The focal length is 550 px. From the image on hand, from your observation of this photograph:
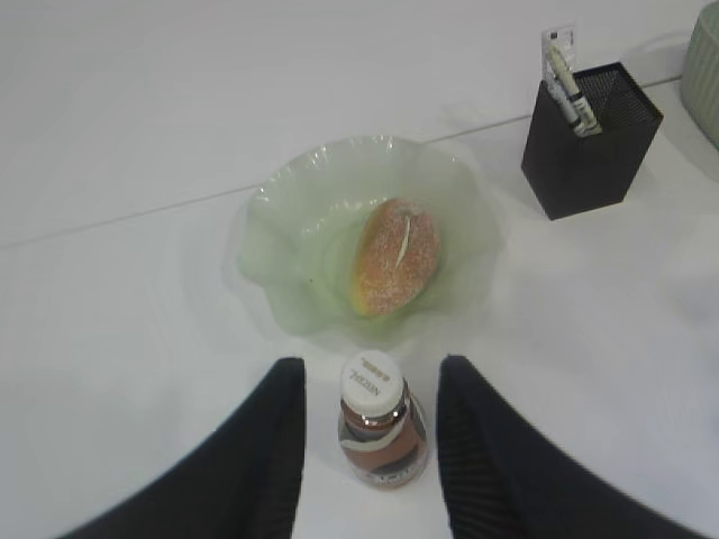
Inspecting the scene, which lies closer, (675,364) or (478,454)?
(478,454)

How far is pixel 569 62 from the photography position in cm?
46.2

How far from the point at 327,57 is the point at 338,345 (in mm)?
382

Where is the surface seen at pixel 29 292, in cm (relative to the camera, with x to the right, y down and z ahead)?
(-31.3, 3.9, 52.8)

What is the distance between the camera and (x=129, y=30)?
75.0 centimetres

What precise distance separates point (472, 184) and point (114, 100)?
1.499ft

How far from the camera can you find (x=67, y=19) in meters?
0.780

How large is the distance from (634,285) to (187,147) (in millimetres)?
470

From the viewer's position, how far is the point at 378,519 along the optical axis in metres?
0.390

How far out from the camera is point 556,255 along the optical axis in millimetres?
493

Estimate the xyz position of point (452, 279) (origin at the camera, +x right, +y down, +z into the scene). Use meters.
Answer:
(0.076, 0.023, 0.460)

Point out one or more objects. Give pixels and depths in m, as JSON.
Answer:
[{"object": "plate", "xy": [270, 243], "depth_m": 0.484}, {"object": "coffee bottle", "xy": [383, 432], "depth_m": 0.298}, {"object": "pen holder", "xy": [591, 142], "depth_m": 0.429}]

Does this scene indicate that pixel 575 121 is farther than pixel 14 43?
No

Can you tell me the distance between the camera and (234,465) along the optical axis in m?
0.077

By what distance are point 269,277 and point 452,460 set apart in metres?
0.367

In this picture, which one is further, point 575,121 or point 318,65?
point 318,65

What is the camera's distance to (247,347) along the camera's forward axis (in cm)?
47.2

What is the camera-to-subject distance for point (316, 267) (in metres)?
0.507
